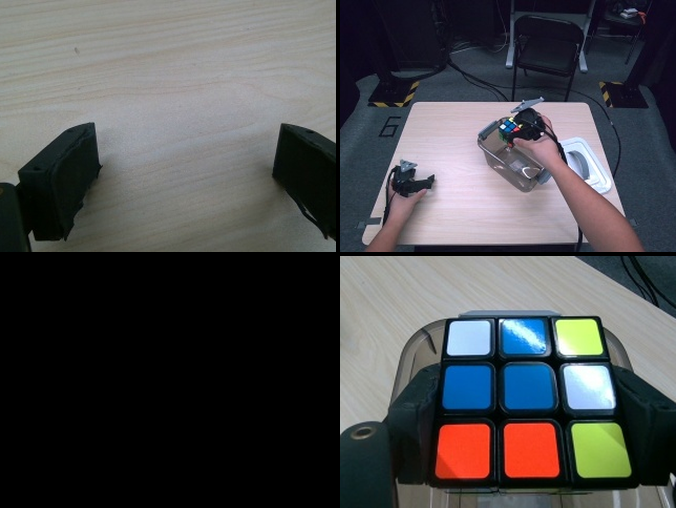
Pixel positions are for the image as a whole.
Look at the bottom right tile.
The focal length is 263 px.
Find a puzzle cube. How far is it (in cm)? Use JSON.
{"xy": [527, 400], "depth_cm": 8.3}
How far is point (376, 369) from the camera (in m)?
0.328
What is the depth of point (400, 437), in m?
0.068
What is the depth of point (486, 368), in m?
0.089
